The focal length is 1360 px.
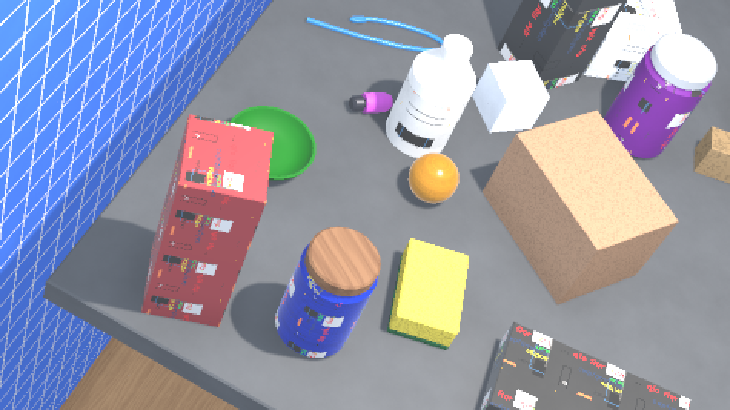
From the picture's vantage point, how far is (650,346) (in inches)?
51.92

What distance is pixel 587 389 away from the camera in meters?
1.22

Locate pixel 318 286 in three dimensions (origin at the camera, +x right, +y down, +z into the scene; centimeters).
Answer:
(-3.8, 6.8, 112.4)

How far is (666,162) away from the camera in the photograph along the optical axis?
4.844ft

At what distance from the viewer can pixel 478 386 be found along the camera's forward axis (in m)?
1.24

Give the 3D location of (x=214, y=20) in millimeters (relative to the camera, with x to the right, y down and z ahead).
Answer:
(-184, -225, 1659)

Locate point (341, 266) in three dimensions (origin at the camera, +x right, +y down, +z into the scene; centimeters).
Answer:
(-1.9, 5.1, 112.4)

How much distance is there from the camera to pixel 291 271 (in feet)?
4.11

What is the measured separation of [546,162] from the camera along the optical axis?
128.9 centimetres

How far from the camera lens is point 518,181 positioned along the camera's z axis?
1318 millimetres

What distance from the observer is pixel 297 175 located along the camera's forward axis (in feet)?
4.25

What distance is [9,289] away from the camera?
4.682ft
